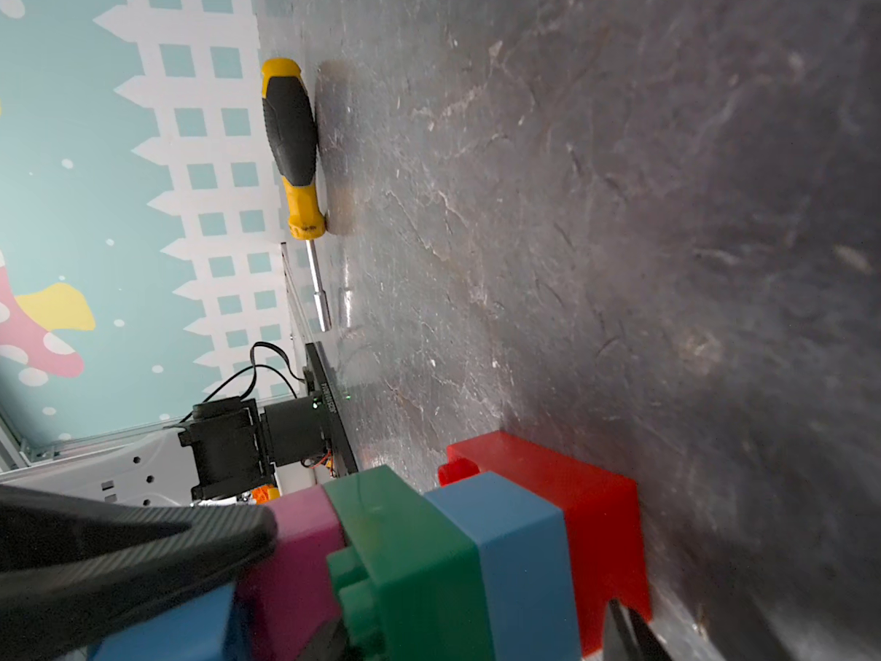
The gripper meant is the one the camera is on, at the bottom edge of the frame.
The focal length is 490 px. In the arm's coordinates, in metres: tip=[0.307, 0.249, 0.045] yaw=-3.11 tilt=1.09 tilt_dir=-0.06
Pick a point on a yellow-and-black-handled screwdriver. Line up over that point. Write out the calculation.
Yellow-and-black-handled screwdriver: pixel (292, 144)
Spot straight below the gripper: (476, 657)
Gap right in the picture ≈ -0.308 m
Gap up in the picture ≈ 0.095 m
Picture right, in the arm's axes = (cos(yaw), sin(yaw)) = (cos(-3.11), sin(-3.11)) = (-1.000, -0.032)
Picture up, in the arm's axes = (-sin(yaw), cos(yaw)) = (0.032, -1.000)
Move = gap right × picture right + gap up × picture up = -0.308 × (-1.000, -0.032) + 0.095 × (0.032, -1.000) = (0.311, -0.085) m
Target = tip + move = (0.307, 0.249) + (0.311, -0.085) = (0.618, 0.164) m
Length of the move = √(0.311² + (-0.085)²) = 0.322 m
Already lined up (within 0.02 m)? 0.322 ≥ 0.02, so no
